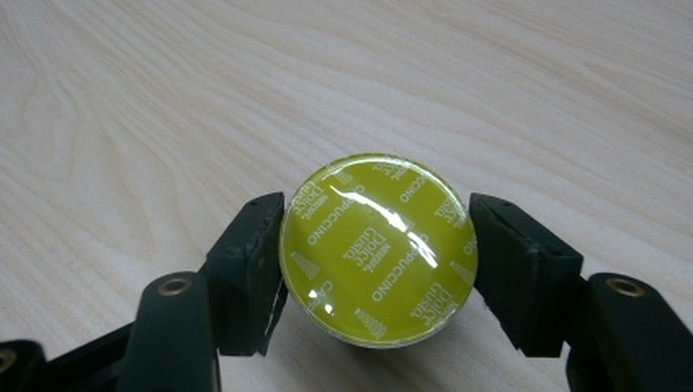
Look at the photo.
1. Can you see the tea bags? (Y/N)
N
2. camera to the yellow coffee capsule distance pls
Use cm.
8.1 centimeters
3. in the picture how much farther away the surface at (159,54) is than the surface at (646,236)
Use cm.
5.1 centimeters
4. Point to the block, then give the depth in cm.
The camera can't see the block from here.
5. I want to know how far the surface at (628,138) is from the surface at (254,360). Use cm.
17.0 centimeters
